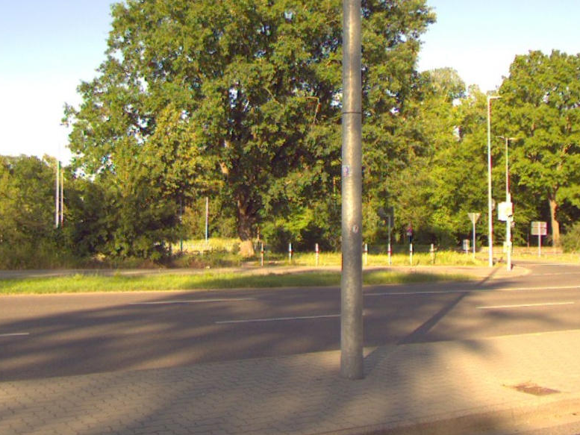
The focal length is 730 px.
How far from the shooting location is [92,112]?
129 ft

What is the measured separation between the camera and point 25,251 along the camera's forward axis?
82.0ft

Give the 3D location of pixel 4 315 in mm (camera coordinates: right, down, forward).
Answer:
(-4320, 1412, 10694)

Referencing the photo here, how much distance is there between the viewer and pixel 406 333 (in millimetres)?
9711

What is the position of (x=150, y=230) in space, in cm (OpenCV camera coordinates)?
(-539, 46, 2782)

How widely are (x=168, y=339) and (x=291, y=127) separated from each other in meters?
35.9

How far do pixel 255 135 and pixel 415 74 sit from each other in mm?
10030

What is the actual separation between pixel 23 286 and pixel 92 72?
30607 mm

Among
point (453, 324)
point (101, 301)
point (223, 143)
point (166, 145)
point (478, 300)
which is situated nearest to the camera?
point (453, 324)

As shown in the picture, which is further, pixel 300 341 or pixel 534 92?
pixel 534 92

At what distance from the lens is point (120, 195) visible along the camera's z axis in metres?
26.8

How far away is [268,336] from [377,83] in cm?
3252

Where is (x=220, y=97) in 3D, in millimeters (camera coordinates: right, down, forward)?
(-4168, -6811, 43061)

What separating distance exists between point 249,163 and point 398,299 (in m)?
29.5

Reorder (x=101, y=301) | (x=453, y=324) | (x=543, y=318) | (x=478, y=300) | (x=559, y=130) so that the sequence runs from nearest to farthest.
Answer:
(x=453, y=324), (x=543, y=318), (x=101, y=301), (x=478, y=300), (x=559, y=130)

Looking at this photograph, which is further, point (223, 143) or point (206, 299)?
point (223, 143)

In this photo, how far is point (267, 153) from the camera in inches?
1930

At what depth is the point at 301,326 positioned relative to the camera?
10.3m

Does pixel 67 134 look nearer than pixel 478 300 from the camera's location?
No

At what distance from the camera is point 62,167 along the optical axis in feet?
133

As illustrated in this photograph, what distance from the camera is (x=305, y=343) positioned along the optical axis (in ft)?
28.8

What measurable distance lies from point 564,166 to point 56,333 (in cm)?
7608

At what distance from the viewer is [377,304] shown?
44.5ft
